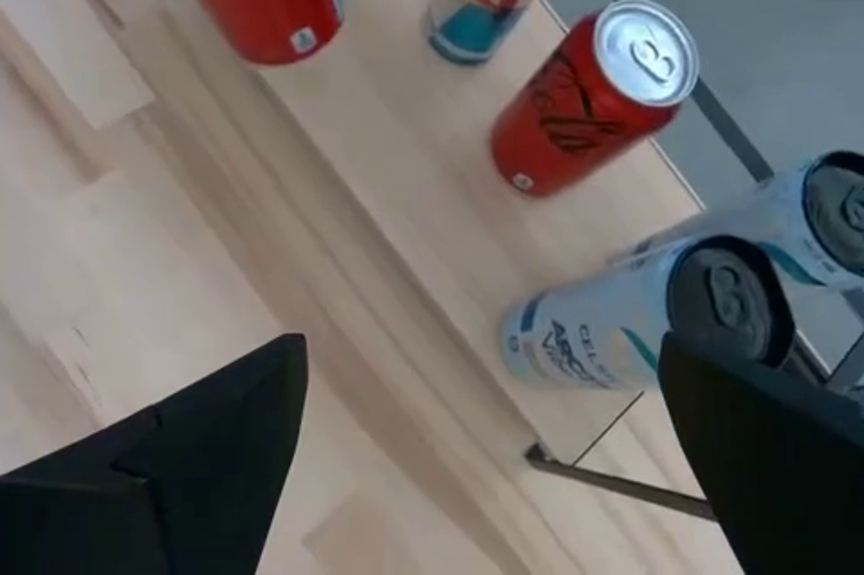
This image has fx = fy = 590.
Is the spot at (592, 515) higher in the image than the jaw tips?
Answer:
No.
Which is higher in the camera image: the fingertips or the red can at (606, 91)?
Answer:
The red can at (606, 91).
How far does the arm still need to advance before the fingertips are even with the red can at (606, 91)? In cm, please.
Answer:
17.3 cm.
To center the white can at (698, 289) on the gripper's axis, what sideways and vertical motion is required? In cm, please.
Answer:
8.4 cm to the right, 3.0 cm down.
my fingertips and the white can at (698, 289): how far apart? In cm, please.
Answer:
13.2 cm.
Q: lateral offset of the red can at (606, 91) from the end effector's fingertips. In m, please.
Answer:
0.066 m to the right.
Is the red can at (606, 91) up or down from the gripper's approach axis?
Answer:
Up.
